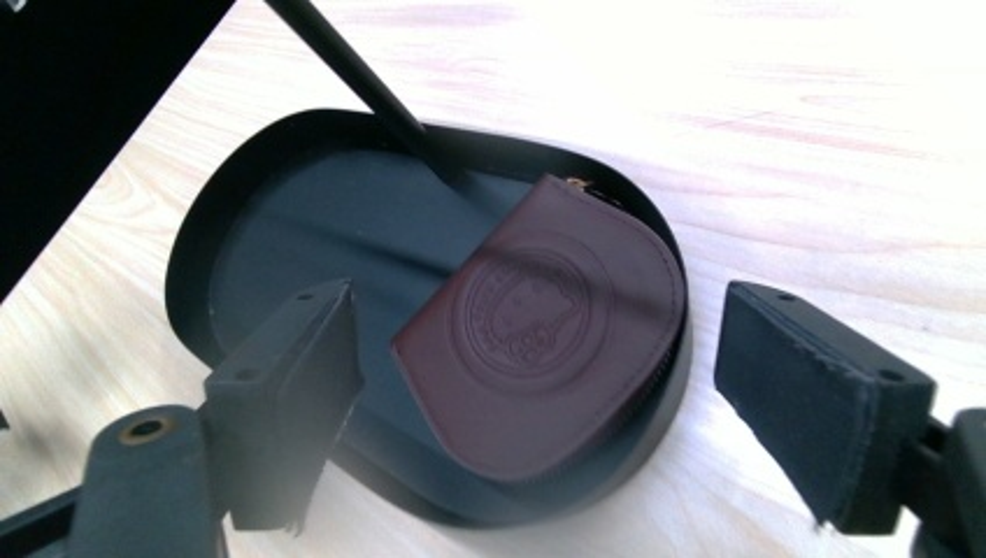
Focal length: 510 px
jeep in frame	False.
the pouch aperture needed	10.6 cm.
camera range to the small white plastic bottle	No small white plastic bottle in this image.
